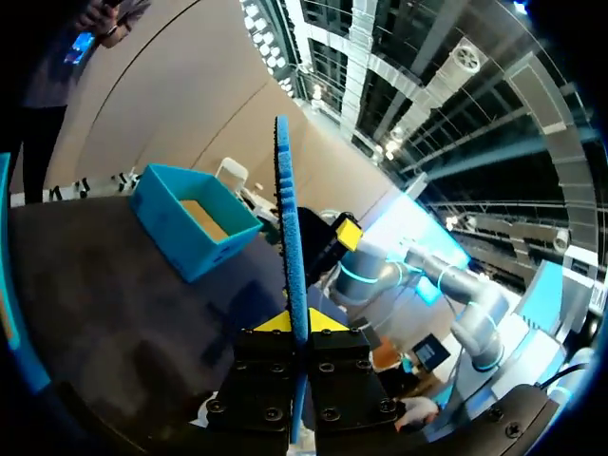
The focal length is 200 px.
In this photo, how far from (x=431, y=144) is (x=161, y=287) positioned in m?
6.311

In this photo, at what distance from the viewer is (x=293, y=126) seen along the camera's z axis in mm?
2522

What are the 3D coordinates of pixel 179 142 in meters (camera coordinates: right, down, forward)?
(-1.347, -0.991, 1.734)

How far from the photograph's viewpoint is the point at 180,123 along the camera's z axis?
1546mm

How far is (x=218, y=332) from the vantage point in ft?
1.249

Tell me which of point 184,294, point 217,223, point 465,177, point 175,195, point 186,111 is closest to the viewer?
point 184,294

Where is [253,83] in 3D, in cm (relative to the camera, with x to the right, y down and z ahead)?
(-55.5, -168.7, 175.9)

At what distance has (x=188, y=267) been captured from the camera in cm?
41.0

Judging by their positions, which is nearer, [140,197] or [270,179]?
[140,197]

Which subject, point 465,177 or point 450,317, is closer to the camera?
point 450,317

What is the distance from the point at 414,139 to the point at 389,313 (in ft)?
17.053

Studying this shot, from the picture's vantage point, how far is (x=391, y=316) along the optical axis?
2.088 meters

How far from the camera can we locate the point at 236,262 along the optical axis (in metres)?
0.671

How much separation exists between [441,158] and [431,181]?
0.965 metres

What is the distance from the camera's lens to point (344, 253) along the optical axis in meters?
0.316

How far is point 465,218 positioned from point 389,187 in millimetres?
4973

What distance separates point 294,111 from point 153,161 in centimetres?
186.5

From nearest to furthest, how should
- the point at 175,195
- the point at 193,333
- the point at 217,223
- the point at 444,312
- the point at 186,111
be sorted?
1. the point at 193,333
2. the point at 175,195
3. the point at 217,223
4. the point at 186,111
5. the point at 444,312

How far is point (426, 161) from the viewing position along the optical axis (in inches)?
194.56

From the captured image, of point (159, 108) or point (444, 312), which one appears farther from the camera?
point (444, 312)

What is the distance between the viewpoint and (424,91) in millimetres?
2695

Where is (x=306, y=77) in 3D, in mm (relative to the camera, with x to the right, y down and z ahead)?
(126, -4897, 4958)

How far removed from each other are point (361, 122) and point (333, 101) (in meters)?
1.095
